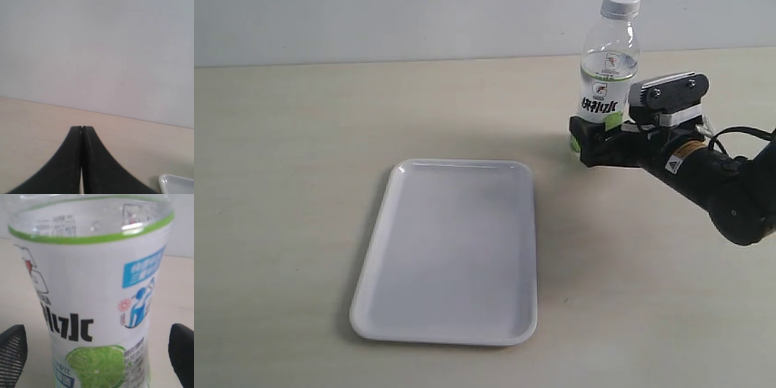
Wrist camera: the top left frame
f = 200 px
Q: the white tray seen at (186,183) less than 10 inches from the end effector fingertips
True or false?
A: false
